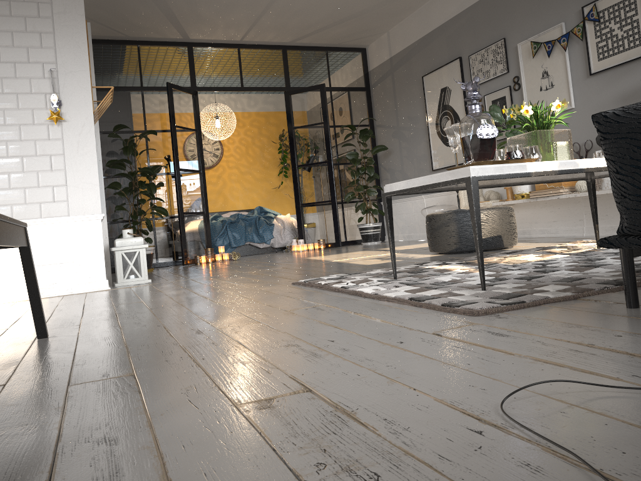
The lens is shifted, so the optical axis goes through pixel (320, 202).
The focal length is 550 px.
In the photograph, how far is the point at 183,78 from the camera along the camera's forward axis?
7.49 m

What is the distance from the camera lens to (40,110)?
4.24 meters

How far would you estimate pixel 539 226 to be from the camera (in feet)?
18.1

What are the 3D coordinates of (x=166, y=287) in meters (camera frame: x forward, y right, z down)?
(4.02, -1.12, 0.61)

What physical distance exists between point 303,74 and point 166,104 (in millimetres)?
2060

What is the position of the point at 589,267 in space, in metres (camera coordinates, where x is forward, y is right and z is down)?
(2.53, 1.23, 0.30)

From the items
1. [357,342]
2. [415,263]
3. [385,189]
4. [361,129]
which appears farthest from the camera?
[361,129]

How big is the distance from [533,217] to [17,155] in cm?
468

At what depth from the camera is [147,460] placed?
33.5 inches

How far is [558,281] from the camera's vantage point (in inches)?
87.6

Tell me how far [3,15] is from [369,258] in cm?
350

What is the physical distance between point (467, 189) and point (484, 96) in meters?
4.23

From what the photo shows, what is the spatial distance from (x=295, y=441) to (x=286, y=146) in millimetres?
9608

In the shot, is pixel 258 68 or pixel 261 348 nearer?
pixel 261 348

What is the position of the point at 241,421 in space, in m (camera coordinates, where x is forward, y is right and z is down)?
(0.98, -0.14, 0.39)

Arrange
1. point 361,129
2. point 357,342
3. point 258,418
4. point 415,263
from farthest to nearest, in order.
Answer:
1. point 361,129
2. point 415,263
3. point 357,342
4. point 258,418

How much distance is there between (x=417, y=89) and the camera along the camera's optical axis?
7353mm

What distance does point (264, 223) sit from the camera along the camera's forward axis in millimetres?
8225

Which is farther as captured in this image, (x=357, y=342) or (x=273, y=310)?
(x=273, y=310)

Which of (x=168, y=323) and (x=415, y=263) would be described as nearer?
(x=168, y=323)

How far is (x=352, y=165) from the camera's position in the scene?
27.4 feet

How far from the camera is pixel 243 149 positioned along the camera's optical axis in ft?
34.3

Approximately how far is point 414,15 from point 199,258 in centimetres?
420
